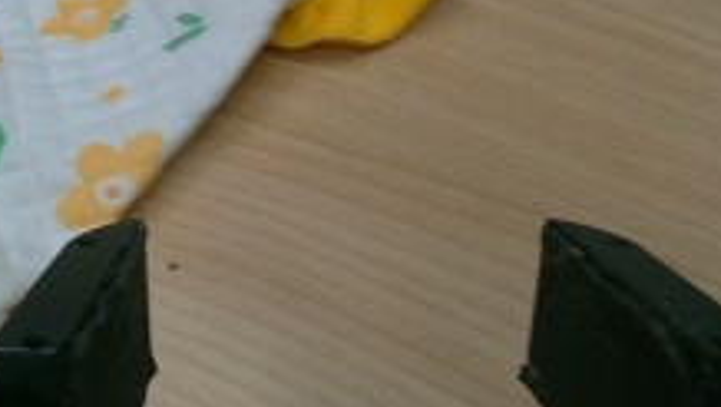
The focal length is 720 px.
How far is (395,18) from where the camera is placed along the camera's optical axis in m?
0.220

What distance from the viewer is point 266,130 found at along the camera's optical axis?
0.198 metres

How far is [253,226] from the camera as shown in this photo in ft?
0.582

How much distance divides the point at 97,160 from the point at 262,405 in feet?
0.244

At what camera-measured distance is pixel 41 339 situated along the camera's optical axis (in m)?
0.067

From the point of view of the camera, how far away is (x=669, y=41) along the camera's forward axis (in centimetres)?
22.6

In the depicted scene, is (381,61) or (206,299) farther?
(381,61)

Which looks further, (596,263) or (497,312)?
(497,312)

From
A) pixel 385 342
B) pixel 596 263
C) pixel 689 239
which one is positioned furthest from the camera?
pixel 689 239

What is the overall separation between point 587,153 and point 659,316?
124 millimetres

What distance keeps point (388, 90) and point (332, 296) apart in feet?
0.230

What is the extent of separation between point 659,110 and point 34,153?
16.7cm

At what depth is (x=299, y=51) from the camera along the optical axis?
21.9 centimetres

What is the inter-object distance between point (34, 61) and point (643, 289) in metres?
0.174

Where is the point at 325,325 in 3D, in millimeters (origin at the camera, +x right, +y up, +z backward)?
(-8, -27, -161)

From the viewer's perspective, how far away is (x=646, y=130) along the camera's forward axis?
20.2 cm

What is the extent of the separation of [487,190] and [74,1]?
138 mm

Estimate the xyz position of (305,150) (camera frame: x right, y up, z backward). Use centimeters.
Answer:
(-1.5, 1.4, -19.4)

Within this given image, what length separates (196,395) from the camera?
0.149 m

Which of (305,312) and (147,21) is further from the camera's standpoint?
(147,21)

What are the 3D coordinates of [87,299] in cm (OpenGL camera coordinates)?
(-2.9, -1.0, -7.5)

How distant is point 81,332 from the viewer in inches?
2.71

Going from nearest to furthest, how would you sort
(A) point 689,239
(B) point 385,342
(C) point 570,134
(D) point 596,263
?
(D) point 596,263
(B) point 385,342
(A) point 689,239
(C) point 570,134
